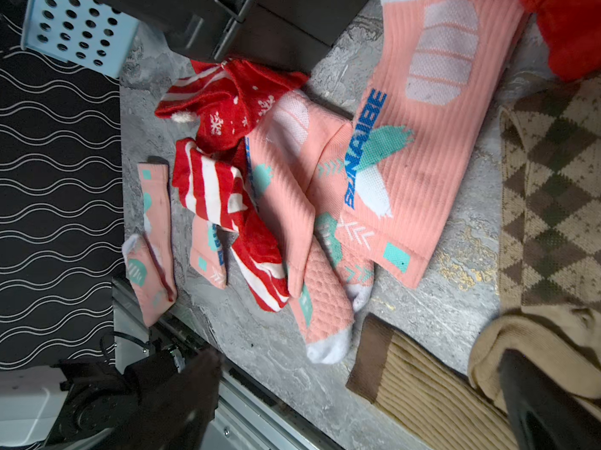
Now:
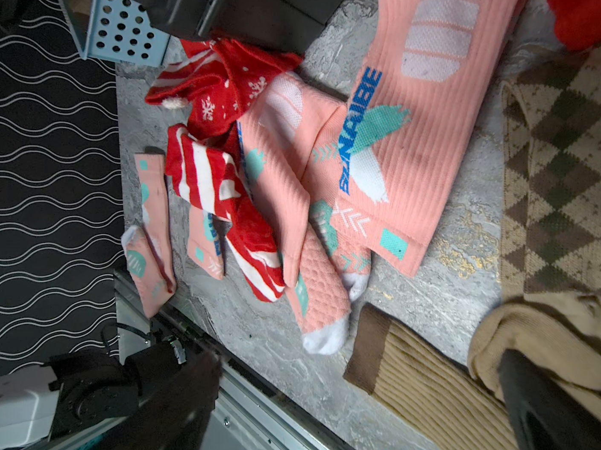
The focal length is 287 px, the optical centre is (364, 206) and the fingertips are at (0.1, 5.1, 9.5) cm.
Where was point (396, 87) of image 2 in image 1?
[400, 109]
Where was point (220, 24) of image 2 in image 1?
[234, 48]
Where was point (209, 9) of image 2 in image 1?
[225, 36]
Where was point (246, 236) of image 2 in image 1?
[253, 248]
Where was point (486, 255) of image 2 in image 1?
[485, 268]
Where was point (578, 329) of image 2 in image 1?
[572, 340]
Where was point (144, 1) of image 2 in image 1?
[162, 27]
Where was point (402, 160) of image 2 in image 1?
[405, 178]
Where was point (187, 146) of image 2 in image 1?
[196, 160]
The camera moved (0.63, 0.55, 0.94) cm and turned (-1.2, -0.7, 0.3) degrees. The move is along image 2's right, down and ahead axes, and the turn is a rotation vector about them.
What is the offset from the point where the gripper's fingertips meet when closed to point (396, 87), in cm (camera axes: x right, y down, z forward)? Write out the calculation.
Same point in image 1: (400, 109)
Lens distortion: small, but non-square pixels can throw off triangulation
Estimated depth: about 19.6 cm
Right of the camera: about 2.2 cm
Down from the camera: about -7.6 cm
From the fingertips = (right, down, depth) - fingertips = (2.2, -7.6, 19.6) - (0.1, 5.1, 9.5) = (2.1, -12.7, 10.1) cm
Would the fingertips close on that exact spot? no
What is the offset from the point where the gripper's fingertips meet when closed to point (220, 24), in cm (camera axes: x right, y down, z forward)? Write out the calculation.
Same point in image 1: (234, 48)
Lens distortion: small, but non-square pixels can throw off triangulation
Estimated depth: about 18.9 cm
Right of the camera: about -9.4 cm
Down from the camera: about -11.2 cm
From the fingertips = (right, down, depth) - fingertips = (-9.4, -11.2, 18.9) - (0.1, 5.1, 9.5) = (-9.5, -16.3, 9.4) cm
Would the fingertips close on that exact spot? no
